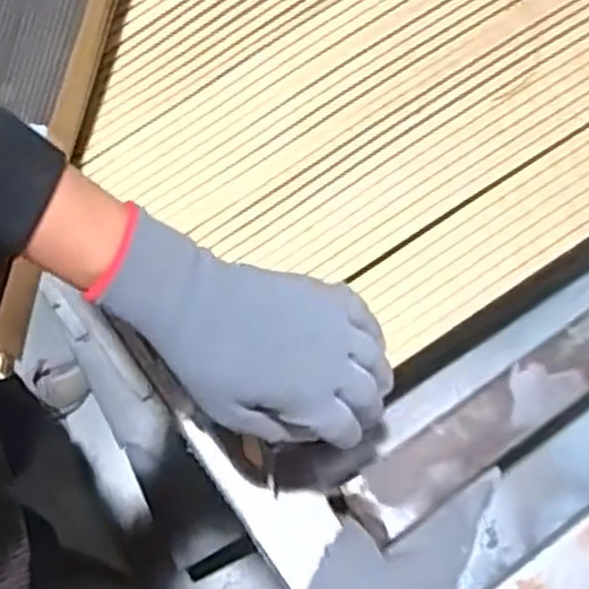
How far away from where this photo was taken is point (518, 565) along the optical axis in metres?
0.556

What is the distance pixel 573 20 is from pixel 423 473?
1.091 ft

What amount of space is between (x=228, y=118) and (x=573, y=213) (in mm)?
233

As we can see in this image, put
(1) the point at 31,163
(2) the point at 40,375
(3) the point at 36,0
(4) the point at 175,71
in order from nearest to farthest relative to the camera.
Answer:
(1) the point at 31,163
(3) the point at 36,0
(4) the point at 175,71
(2) the point at 40,375

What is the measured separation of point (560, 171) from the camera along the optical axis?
550 millimetres

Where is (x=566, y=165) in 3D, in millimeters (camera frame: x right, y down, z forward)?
(176, -85, 551)

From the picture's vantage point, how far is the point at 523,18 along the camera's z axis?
0.580 meters

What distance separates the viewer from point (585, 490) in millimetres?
567

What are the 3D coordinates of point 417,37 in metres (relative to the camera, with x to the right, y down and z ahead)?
(0.083, -0.177, 0.569)

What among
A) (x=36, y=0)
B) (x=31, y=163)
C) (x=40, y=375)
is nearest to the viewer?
(x=31, y=163)

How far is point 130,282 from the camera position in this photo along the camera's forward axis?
393mm

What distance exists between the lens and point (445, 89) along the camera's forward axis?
560 millimetres

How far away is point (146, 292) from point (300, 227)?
164 mm

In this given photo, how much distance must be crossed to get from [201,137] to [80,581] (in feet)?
3.225

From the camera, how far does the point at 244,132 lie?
55.1cm

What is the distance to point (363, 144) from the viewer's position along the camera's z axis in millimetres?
549

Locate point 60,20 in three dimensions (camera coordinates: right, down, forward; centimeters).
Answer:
(-14.7, -17.1, 49.9)

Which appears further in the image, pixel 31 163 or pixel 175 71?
pixel 175 71

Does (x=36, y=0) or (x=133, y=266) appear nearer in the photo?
(x=133, y=266)

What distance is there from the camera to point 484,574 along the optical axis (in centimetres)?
55.2

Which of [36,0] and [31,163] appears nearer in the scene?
[31,163]

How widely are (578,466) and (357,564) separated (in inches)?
7.33

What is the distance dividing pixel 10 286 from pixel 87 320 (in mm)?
834
